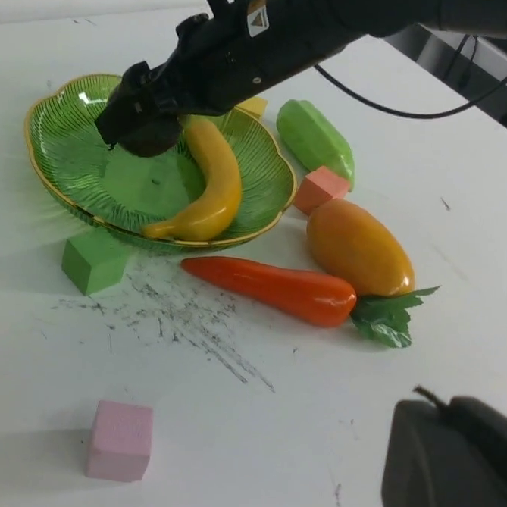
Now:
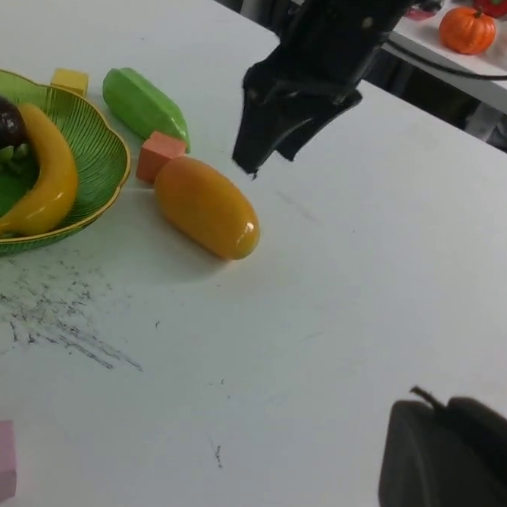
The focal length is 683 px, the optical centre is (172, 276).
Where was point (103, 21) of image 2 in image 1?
hidden
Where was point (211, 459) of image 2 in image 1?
[329, 496]
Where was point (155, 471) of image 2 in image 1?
[273, 492]
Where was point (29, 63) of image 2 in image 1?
hidden
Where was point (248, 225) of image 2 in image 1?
[405, 279]
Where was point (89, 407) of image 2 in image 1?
[219, 415]
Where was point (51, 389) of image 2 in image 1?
[186, 390]
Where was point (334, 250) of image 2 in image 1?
[486, 318]
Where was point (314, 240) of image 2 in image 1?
[466, 303]
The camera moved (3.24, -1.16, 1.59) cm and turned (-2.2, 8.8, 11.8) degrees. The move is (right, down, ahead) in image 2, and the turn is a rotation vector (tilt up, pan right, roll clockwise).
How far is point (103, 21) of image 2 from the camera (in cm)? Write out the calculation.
In image 1: hidden, so can't triangulate
Depth ≈ 86.0 cm
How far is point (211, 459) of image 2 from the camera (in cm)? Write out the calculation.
In image 1: (329, 496)
Lens distortion: small
With the camera's turn undone = (329, 496) rotated by (2.2, -8.8, -11.8) degrees = (258, 437)
Disparity in x = 258 - 211 = 47 px
Pixels from centre = 258 - 172 = 86 px
Depth = (focal length · move right - pixels from centre · move ahead) / disparity = (683 · 3.24 - 86 · 1.59) / 47 = (2212.92 - 136.74) / 47 = 2076.18 / 47 = 44.2 cm
